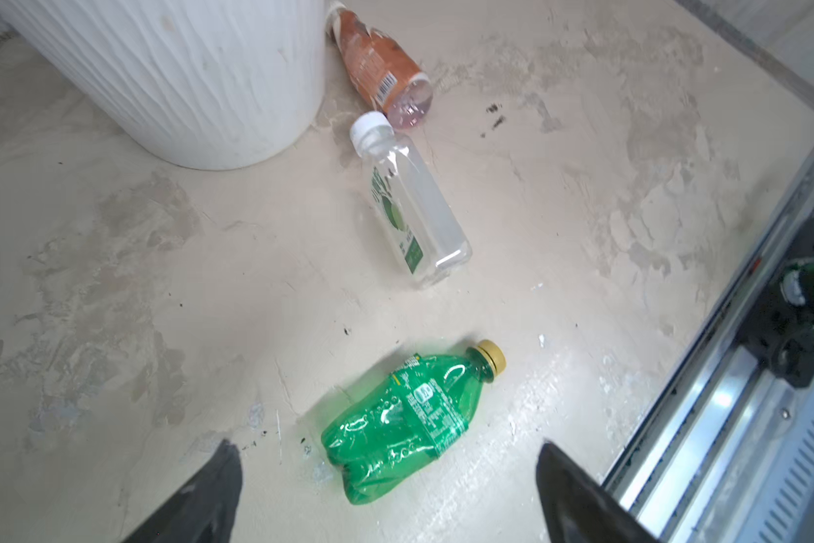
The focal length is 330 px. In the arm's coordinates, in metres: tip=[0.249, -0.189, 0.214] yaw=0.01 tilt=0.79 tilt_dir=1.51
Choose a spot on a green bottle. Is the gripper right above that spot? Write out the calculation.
Green bottle: at (395, 430)
Going straight down, the gripper lands at: (369, 416)
Offset right in the image ≈ 0.019 m
Offset up in the image ≈ -0.008 m
Image right, in the arm's axes = (cos(yaw), sin(yaw)) = (cos(0.01), sin(0.01)) = (1.000, 0.010)
Image up, in the arm's axes = (-sin(yaw), cos(yaw)) = (-0.010, 1.000)
Move = offset right × image right + offset up × image up = 0.019 × (1.000, 0.010) + (-0.008) × (-0.010, 1.000) = (0.019, -0.008) m
New position = tip + move = (0.249, -0.189) + (0.019, -0.008) = (0.268, -0.197) m
Length of the move = √(0.019² + (-0.008)²) = 0.021 m
Lined up (within 0.02 m)? 0.021 ≥ 0.02, so no
